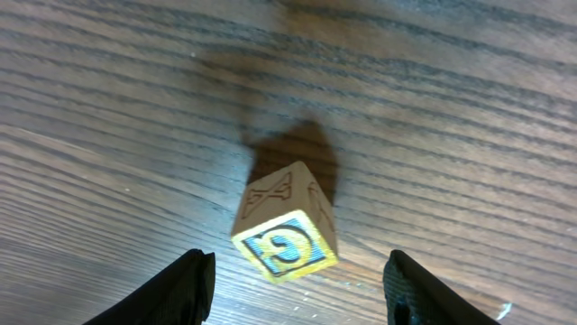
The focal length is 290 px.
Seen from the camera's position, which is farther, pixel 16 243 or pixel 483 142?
pixel 16 243

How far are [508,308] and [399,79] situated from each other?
0.152 m

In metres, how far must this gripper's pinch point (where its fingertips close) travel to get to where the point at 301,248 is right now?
0.011

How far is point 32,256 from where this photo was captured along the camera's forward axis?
0.520 ft

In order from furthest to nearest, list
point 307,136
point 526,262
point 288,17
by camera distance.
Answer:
point 526,262 > point 307,136 > point 288,17

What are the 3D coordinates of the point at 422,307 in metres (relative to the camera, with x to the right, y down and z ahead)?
(0.030, 0.032, 0.065)

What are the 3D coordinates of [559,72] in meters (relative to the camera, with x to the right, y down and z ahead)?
(0.090, -0.030, 0.097)

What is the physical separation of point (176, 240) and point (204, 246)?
0.014 metres

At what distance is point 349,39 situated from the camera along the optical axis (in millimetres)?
95

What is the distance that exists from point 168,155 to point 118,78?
0.112ft

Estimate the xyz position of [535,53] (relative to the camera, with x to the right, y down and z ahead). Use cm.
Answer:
(8.0, -3.6, 9.5)

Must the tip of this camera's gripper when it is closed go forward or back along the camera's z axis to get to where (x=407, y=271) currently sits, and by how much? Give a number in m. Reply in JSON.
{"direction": "back", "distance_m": 0.018}

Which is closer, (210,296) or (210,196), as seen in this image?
(210,296)

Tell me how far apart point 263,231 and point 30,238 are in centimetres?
13.7

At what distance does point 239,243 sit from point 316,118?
0.175 feet

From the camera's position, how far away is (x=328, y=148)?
11.7 centimetres

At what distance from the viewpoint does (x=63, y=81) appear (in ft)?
0.352

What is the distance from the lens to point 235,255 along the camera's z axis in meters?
0.151

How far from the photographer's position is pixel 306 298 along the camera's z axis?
16.6cm

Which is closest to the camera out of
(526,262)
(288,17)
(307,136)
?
(288,17)

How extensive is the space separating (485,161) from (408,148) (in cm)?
3.2

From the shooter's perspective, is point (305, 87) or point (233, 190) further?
point (233, 190)

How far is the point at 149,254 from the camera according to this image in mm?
153

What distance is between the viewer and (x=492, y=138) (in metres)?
0.111

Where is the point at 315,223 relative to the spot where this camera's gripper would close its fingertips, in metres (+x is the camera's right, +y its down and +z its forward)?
(0.010, -0.013, 0.005)

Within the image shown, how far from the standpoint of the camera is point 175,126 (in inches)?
4.52

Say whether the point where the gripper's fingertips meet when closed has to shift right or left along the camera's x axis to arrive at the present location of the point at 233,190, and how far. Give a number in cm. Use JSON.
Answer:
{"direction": "left", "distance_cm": 2.4}
